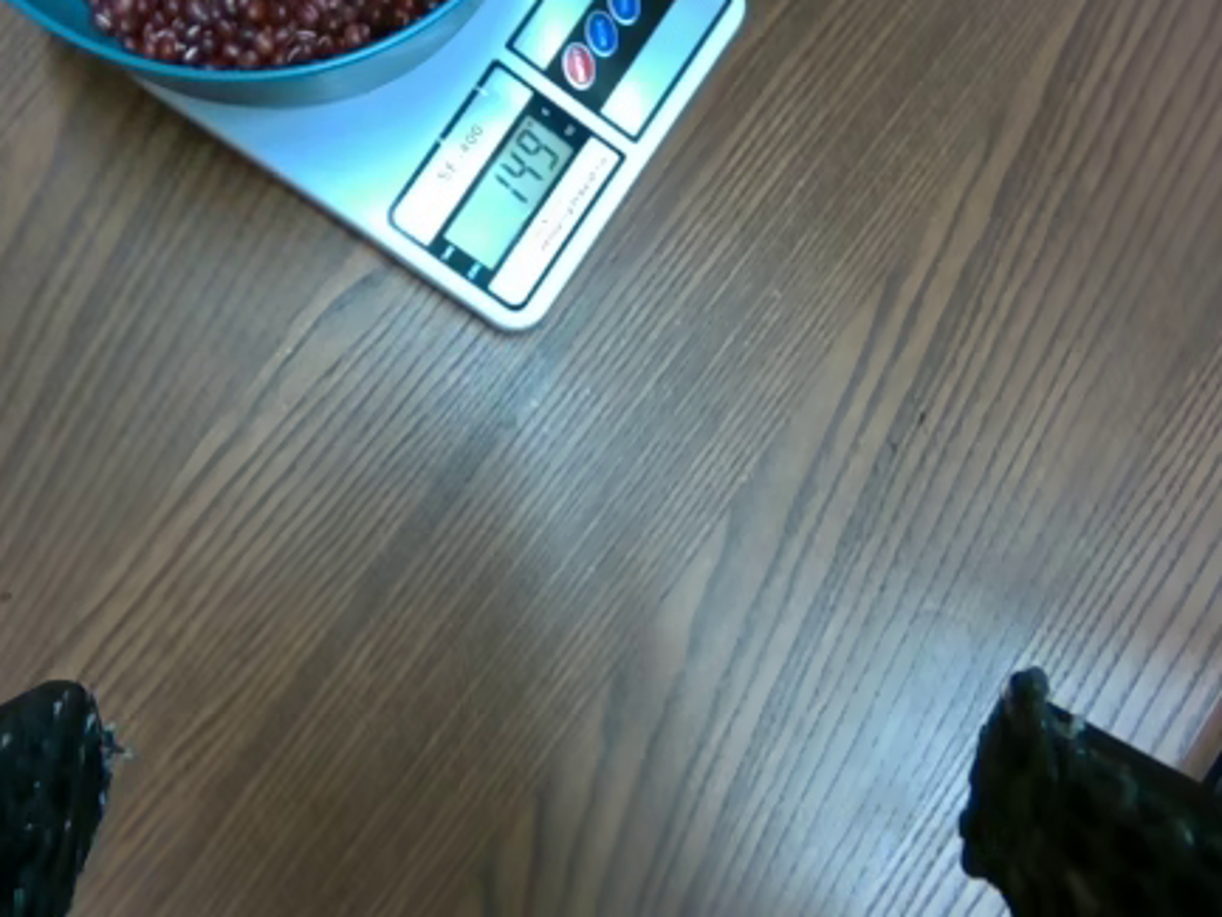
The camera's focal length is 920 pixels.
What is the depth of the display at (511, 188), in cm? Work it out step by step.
Physical span: about 5.1 cm
Edges: (469, 252), (551, 130)
Span in the image = sqrt((551 - 469)^2 + (252 - 130)^2) = 147 px
Depth = focal length * physical span / span in the image = 920 * 5.1 / 147 = 31.9 cm
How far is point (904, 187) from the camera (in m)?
0.34
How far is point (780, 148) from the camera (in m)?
0.34
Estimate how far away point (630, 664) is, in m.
0.32
